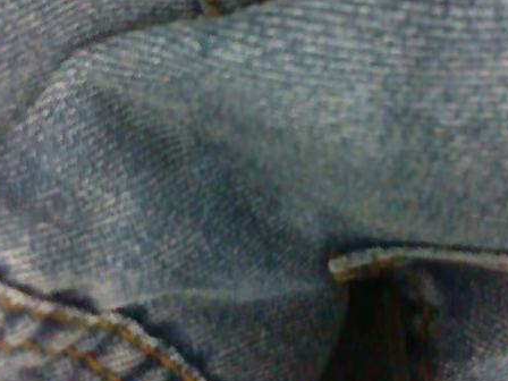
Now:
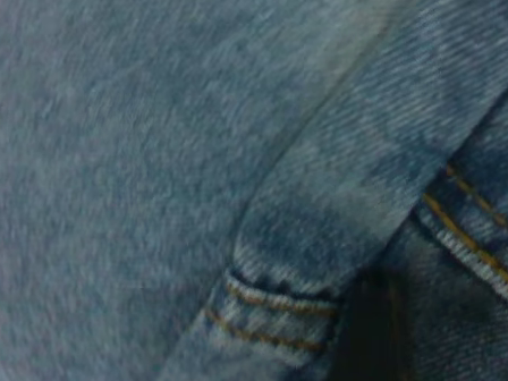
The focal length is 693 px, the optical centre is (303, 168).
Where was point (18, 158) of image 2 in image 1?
out of view
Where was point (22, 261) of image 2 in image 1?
out of view
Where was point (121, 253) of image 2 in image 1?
out of view
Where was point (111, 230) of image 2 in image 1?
out of view
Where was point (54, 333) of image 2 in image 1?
out of view
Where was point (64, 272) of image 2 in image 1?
out of view
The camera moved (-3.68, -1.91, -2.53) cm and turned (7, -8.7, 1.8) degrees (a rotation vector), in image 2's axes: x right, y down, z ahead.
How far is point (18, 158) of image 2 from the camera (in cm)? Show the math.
In image 1: out of view, so can't triangulate
Estimated depth ~ 12.1 cm
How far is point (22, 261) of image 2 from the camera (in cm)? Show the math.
In image 1: out of view, so can't triangulate
Estimated depth ~ 12.3 cm
